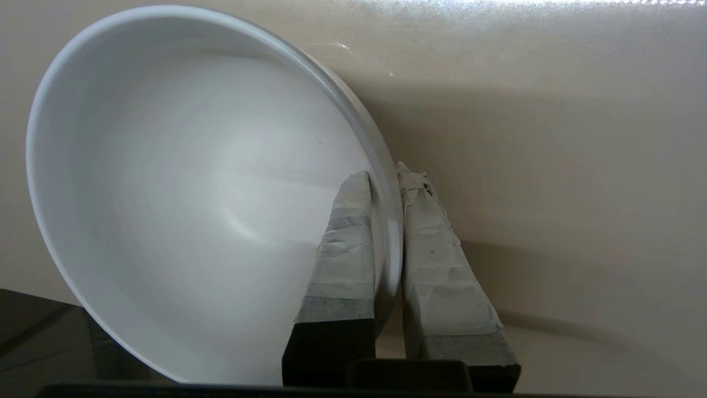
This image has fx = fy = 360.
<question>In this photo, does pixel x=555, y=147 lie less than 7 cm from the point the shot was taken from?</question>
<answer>No</answer>
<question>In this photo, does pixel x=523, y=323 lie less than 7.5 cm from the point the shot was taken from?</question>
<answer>No</answer>
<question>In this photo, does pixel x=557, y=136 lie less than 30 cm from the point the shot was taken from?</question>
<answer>Yes</answer>
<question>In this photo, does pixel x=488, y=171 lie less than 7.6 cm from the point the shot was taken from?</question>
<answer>No</answer>
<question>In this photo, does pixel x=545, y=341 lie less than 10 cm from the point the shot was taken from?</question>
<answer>No</answer>
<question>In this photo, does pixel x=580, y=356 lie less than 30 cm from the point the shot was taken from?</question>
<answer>Yes</answer>
